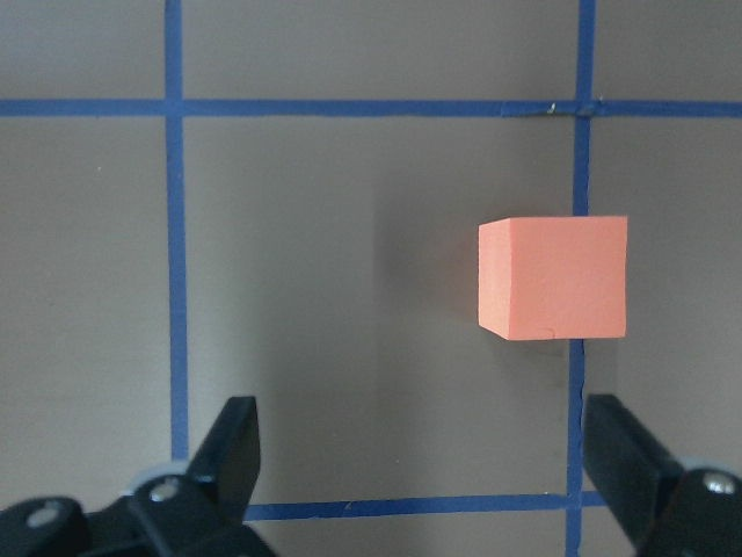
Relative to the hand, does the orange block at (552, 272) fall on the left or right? Right
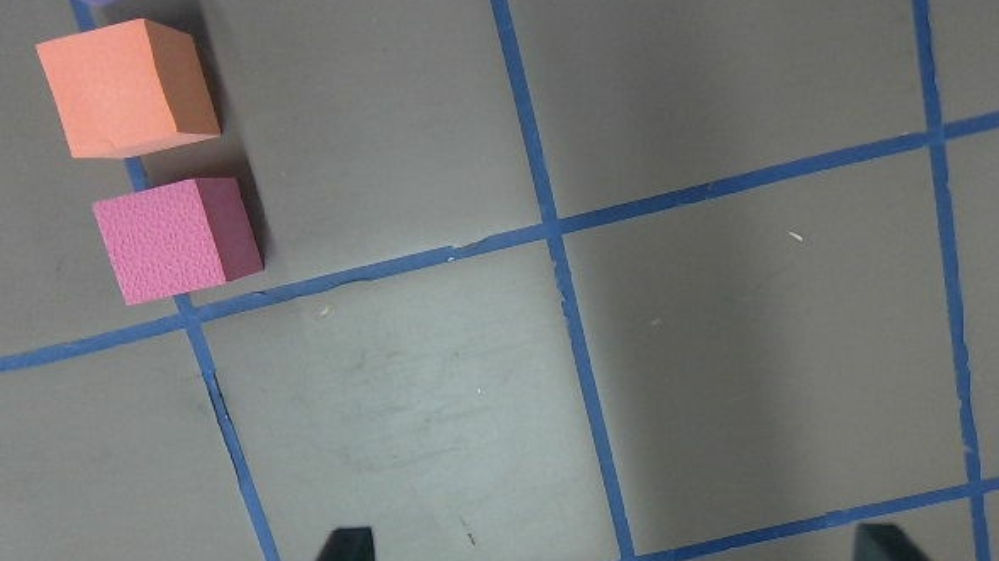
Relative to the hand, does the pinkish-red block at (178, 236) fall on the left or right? Left
